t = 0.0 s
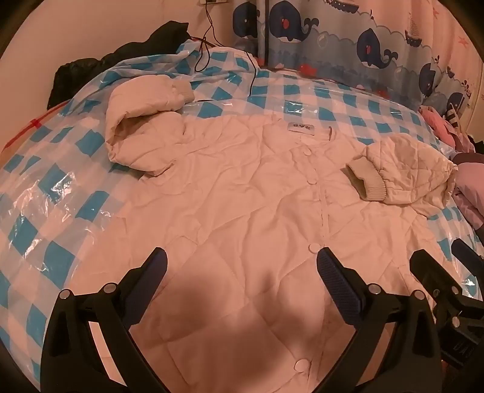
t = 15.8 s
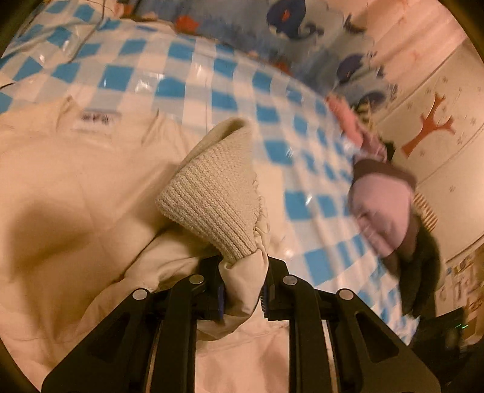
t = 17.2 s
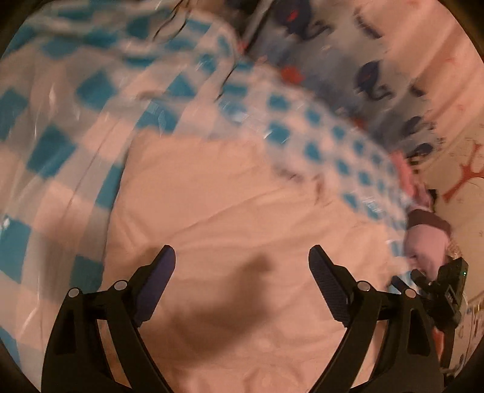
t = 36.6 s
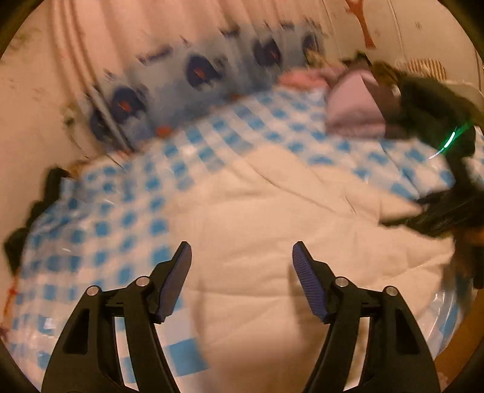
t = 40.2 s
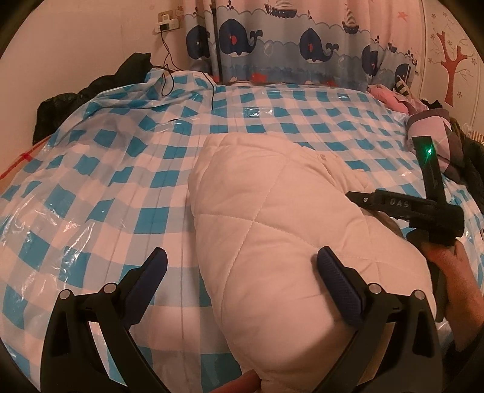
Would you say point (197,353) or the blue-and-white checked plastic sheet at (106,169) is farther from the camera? blue-and-white checked plastic sheet at (106,169)
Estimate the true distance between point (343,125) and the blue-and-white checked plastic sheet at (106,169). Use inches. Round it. 29
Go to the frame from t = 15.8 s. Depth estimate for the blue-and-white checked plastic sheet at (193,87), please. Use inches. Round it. 12
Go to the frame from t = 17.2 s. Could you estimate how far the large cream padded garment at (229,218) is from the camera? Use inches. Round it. 8
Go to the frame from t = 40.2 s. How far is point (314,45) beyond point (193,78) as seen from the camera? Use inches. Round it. 5
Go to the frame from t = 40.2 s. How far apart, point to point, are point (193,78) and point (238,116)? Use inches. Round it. 11
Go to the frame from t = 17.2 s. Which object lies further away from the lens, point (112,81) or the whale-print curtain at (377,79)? whale-print curtain at (377,79)
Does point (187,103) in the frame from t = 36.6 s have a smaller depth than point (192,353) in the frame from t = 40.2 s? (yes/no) No.
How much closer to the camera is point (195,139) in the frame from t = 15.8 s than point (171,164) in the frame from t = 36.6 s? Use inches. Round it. 16
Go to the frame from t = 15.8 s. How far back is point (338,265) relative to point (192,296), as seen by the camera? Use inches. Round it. 8
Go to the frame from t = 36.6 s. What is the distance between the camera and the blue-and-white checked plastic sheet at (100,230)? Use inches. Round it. 20
